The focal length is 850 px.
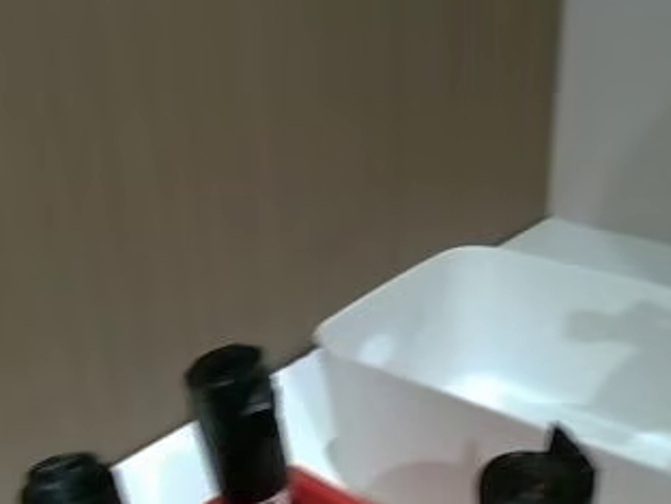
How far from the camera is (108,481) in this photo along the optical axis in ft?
1.132

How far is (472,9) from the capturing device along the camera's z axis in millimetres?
812

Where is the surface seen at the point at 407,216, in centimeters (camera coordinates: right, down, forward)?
(6.8, -3.2, 81.4)

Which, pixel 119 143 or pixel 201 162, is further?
pixel 201 162

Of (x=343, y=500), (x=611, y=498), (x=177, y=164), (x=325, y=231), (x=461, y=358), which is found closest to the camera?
(x=611, y=498)

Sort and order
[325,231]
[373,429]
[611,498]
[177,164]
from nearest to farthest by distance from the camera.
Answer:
[611,498]
[373,429]
[177,164]
[325,231]

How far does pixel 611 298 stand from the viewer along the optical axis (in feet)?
1.966

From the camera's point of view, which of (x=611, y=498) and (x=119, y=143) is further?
(x=119, y=143)

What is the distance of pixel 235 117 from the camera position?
62.5cm

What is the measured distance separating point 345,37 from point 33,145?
28.4 centimetres

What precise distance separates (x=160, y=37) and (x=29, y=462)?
295mm

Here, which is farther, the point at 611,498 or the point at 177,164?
the point at 177,164

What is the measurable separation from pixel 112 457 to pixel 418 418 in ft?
0.823

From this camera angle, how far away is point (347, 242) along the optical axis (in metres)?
0.756

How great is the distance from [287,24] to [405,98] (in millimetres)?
162

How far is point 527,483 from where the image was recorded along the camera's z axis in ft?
1.037

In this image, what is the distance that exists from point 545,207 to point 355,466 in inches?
21.58

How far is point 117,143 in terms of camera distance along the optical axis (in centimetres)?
55.3

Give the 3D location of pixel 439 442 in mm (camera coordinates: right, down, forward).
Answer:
(60, 110, 482)

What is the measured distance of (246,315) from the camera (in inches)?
26.82

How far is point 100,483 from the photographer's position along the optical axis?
1.116 ft

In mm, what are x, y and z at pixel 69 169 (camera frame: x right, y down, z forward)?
(-167, -51, 531)

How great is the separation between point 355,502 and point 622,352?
0.255 meters
